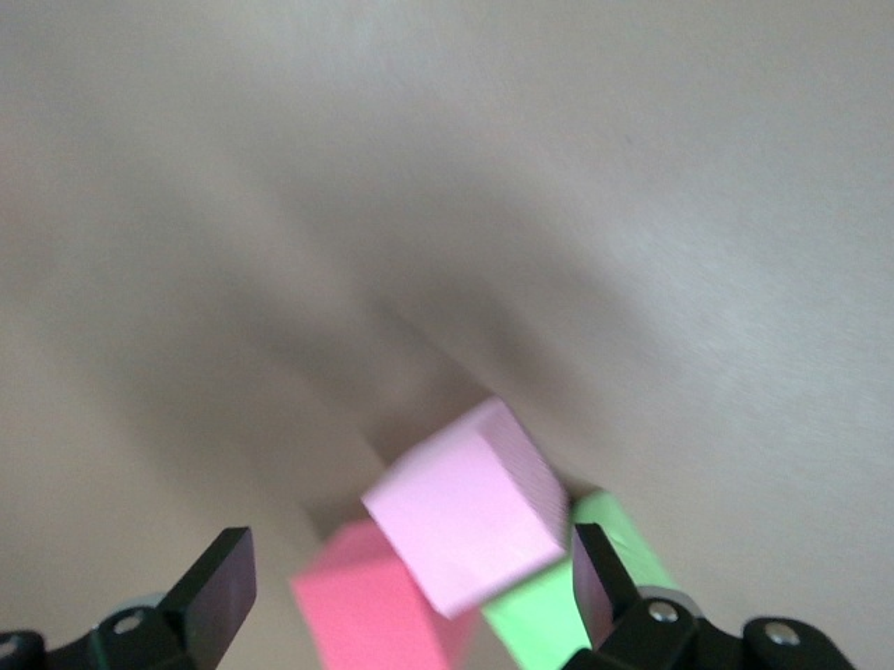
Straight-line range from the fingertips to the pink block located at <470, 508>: 5.3 centimetres.
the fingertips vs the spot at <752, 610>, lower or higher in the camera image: Higher.
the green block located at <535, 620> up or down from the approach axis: Down.
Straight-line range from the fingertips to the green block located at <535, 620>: 8.6 centimetres.
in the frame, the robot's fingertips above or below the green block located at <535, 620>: Above.
